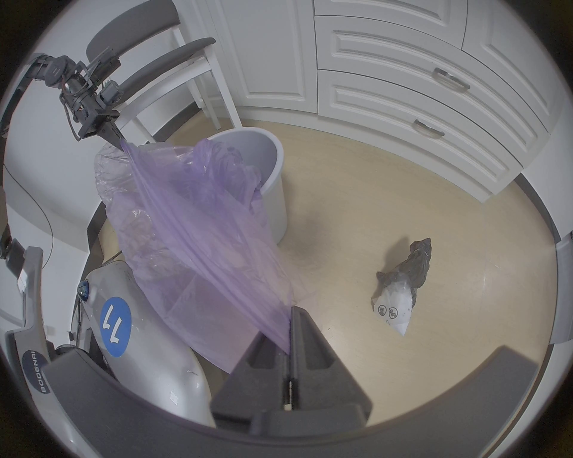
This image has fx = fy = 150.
Input: Does the surface at (374, 274) lie farther from the camera than the surface at (222, 127)? (Y/N)
Output: N
Input: Does the surface at (327, 289) lie farther from the camera than the surface at (338, 107)? (Y/N)
Output: N
Input: Estimate the real-world distance between the surface at (327, 289) and the surface at (374, 274). Answer in inches.
Output: 5.0 inches
